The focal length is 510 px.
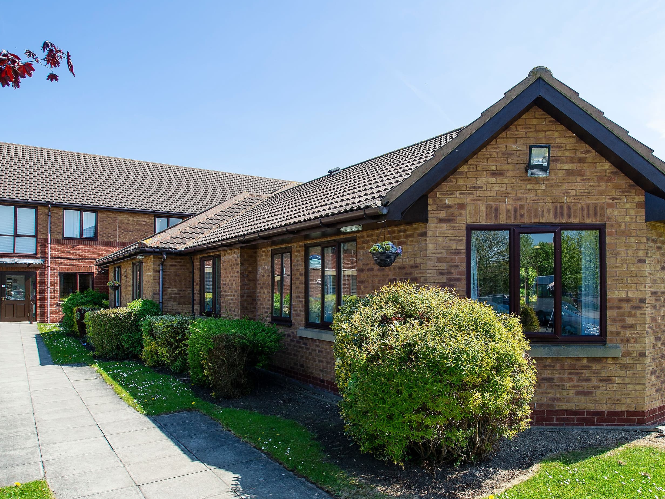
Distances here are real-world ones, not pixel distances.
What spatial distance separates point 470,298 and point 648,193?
285 cm

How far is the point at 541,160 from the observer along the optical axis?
669 cm

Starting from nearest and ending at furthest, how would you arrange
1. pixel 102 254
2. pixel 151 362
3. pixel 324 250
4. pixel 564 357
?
pixel 564 357, pixel 324 250, pixel 151 362, pixel 102 254

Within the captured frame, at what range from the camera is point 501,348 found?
4906 millimetres

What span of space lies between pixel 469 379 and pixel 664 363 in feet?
12.7

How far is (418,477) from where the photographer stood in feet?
16.4

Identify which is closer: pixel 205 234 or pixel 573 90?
pixel 573 90

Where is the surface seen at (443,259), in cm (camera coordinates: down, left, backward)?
(15, -155, -689)

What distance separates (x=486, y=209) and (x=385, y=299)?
208 centimetres

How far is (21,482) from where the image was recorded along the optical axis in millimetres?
5382

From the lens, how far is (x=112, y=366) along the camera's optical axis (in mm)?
12904

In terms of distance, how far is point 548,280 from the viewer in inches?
260

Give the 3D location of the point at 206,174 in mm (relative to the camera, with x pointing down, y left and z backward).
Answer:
(-5238, 8625, -37876)

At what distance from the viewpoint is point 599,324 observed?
6387mm

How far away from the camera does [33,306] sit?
28.6 metres

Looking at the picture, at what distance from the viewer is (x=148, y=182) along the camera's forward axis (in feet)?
112

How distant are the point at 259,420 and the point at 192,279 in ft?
29.6

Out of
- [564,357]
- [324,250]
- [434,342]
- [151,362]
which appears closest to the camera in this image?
[434,342]

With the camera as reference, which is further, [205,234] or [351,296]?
[205,234]

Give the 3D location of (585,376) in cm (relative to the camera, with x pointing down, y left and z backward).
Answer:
(172, -342, -634)

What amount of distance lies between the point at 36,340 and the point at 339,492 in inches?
711

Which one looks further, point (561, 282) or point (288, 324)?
point (288, 324)

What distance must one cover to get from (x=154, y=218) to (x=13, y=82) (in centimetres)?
2845
